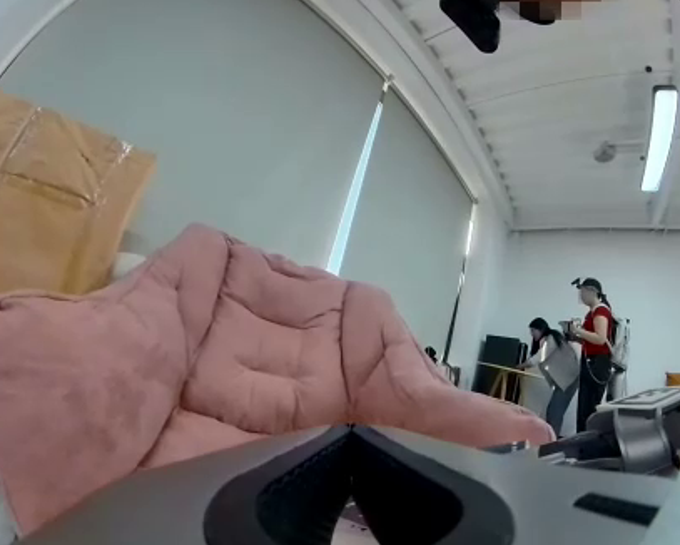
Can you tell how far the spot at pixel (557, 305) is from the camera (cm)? 253.4 centimetres
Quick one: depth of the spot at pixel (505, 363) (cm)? 223.0 centimetres
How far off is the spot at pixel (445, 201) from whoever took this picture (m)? 2.318 metres
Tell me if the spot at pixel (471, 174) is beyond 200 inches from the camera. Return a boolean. false
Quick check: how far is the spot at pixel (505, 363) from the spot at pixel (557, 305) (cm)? 117.8 centimetres
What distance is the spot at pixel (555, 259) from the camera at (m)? 2.756 metres
